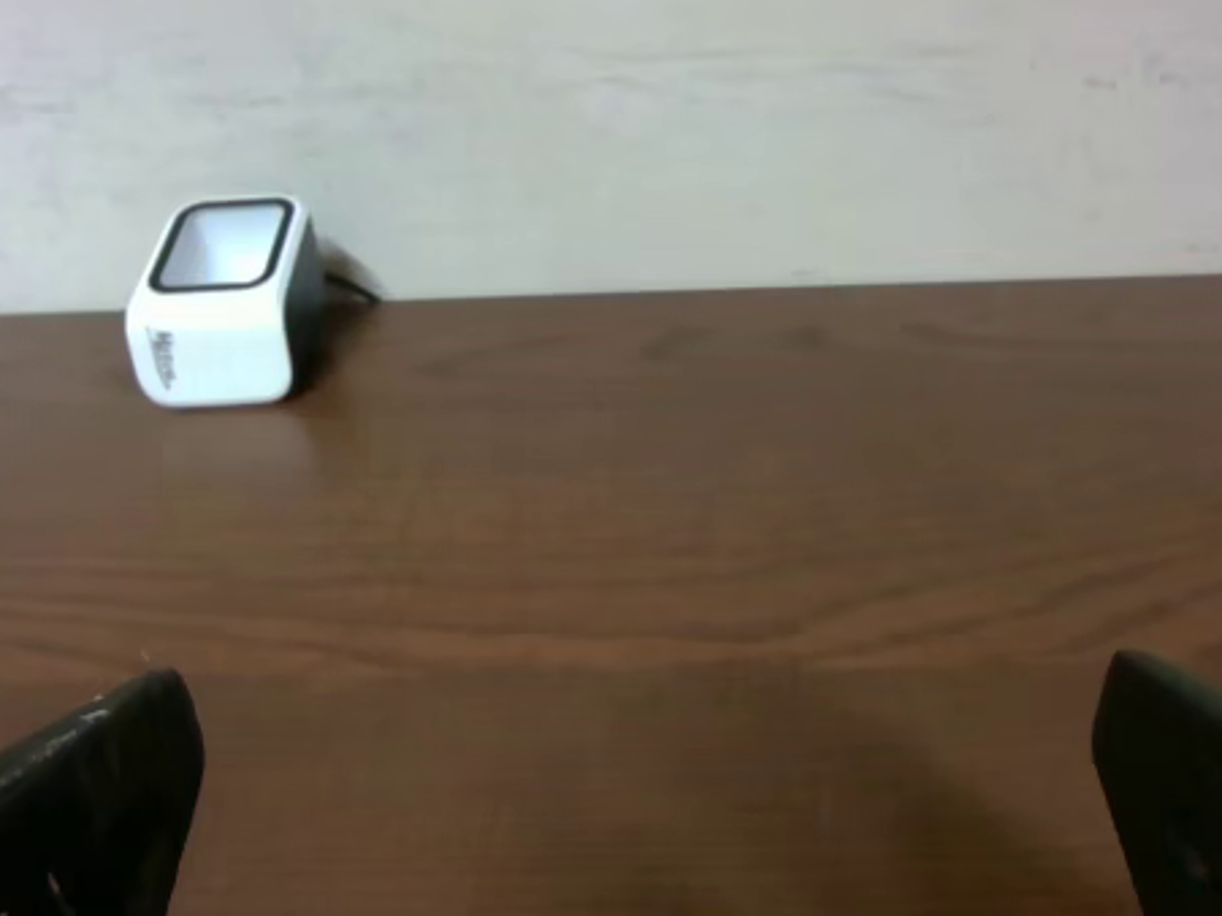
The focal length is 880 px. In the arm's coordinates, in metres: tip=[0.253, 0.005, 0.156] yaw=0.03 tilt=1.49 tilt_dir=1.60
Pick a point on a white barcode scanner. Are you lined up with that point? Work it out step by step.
White barcode scanner: at (226, 302)
Spot straight below the gripper: below the image
Gap right in the image ≈ -0.226 m
Gap up in the image ≈ 0.378 m
Image right, in the arm's axes = (cos(yaw), sin(yaw)) = (cos(0.03), sin(0.03)) = (1.000, 0.030)
Image up, in the arm's axes = (-sin(yaw), cos(yaw)) = (-0.030, 1.000)
Move = gap right × image right + gap up × image up = -0.226 × (1.000, 0.030) + 0.378 × (-0.030, 1.000) = (-0.237, 0.371) m
New position = tip + move = (0.253, 0.005) + (-0.237, 0.371) = (0.016, 0.376) m
Length of the move = √((-0.237)² + 0.371²) = 0.440 m
Lined up (within 0.02 m)? 0.440 ≥ 0.02, so no
